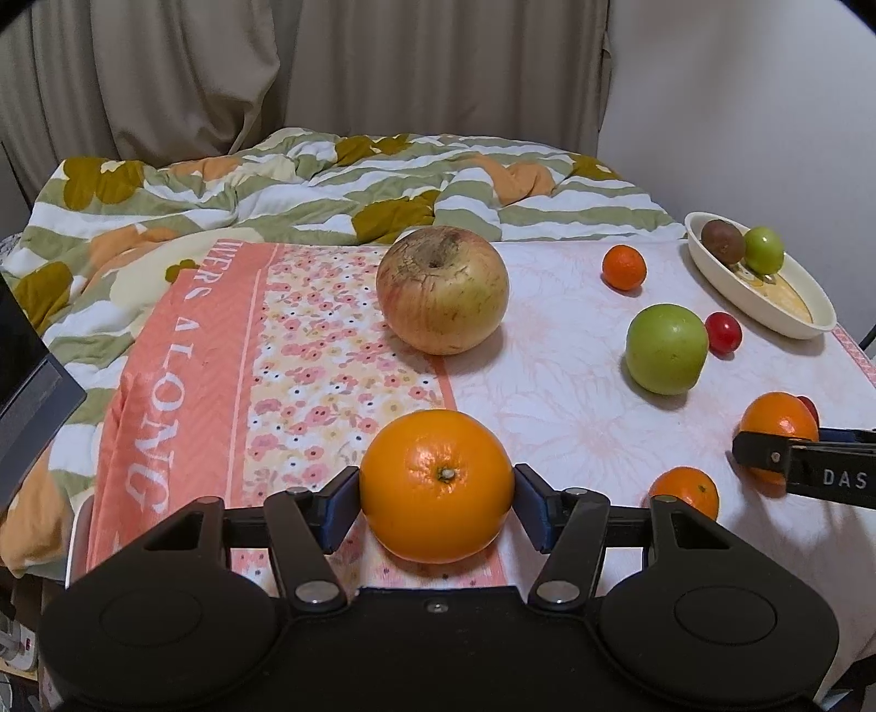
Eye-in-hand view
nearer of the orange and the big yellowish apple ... the orange
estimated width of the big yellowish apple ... 69 mm
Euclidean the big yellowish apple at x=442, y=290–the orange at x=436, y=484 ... 101 mm
